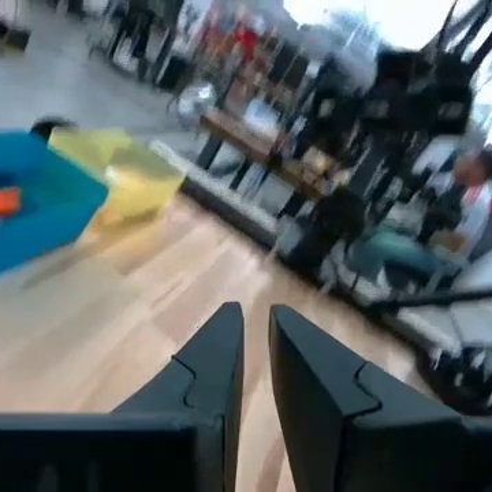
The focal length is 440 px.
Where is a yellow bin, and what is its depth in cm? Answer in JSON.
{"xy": [130, 190], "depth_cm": 52.6}
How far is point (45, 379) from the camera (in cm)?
32.3
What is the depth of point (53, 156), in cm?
50.0
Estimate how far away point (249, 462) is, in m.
0.359
